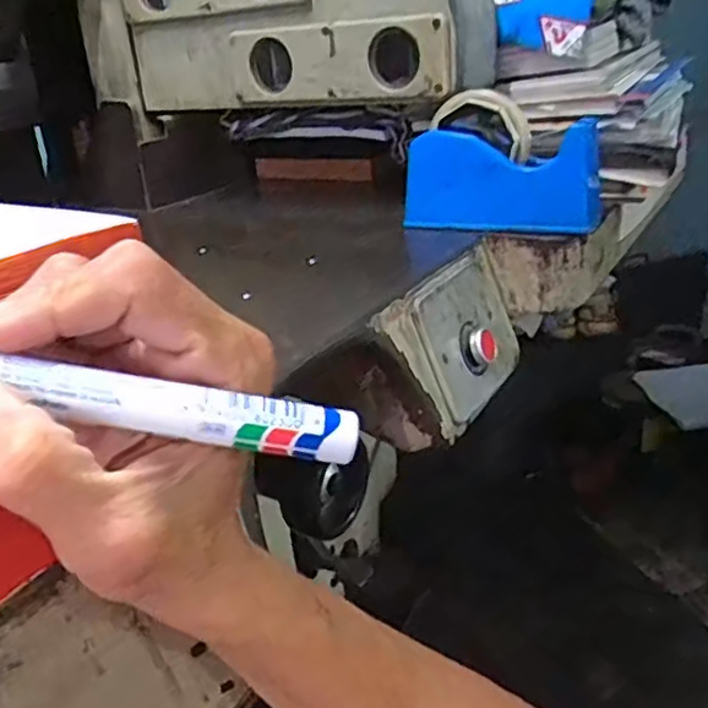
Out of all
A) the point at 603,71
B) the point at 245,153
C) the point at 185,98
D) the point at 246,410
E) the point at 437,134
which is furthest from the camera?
the point at 245,153

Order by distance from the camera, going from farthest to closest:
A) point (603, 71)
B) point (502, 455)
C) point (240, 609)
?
point (502, 455) > point (603, 71) > point (240, 609)

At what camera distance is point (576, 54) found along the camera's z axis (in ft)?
2.262

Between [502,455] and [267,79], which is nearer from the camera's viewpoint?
[267,79]

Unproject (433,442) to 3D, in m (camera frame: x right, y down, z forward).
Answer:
(0.056, 0.063, 0.512)

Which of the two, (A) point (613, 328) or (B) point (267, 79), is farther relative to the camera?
(A) point (613, 328)

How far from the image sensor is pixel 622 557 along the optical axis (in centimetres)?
153.8

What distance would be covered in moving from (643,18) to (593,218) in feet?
1.131

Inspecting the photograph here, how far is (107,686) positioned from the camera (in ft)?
0.918

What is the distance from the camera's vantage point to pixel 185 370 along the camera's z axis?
7.87 inches

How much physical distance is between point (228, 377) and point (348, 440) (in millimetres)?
38

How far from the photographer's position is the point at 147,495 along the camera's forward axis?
186 mm

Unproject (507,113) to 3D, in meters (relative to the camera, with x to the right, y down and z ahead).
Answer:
(0.129, -0.202, 0.607)

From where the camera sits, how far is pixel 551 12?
0.685 metres

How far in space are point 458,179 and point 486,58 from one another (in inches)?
5.75

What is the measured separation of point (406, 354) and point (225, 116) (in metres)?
0.520

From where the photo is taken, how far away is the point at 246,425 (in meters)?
0.193

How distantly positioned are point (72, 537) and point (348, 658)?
0.158 metres

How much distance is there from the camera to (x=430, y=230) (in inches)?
25.31

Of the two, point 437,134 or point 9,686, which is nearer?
point 9,686

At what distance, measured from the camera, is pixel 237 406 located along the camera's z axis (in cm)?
19.3

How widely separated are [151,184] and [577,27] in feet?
1.564

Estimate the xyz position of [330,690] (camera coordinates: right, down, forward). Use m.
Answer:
(-0.010, 0.134, 0.288)
